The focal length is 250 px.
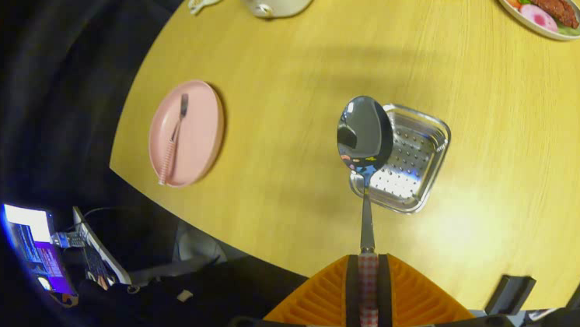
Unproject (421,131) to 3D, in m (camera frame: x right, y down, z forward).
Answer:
(0.158, -0.045, 0.277)

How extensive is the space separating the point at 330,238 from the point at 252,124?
0.754ft

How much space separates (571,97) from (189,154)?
2.148 feet

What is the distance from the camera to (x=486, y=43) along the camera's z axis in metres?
0.257

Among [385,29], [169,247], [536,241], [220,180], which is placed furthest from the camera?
[169,247]

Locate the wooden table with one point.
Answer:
(302, 79)

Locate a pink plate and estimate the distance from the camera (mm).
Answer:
[197,138], 446 mm

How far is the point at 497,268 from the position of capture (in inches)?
8.97

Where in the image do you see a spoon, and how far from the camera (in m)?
(365,138), 0.190 m

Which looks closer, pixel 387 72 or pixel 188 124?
pixel 387 72

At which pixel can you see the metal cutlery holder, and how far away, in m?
(415, 160), 0.286 m

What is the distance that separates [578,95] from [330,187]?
0.428m

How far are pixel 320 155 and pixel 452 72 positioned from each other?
232 millimetres

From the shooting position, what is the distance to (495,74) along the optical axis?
250mm

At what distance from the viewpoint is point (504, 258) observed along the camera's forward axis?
8.87 inches

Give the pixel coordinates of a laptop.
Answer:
(42, 251)

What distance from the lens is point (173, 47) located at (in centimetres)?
57.3

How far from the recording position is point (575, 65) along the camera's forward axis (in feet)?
0.579

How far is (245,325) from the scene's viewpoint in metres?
0.076

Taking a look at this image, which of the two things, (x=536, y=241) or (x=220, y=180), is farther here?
(x=220, y=180)

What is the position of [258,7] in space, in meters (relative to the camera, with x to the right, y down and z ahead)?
(-0.084, -0.316, 0.382)

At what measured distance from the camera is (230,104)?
1.419 ft
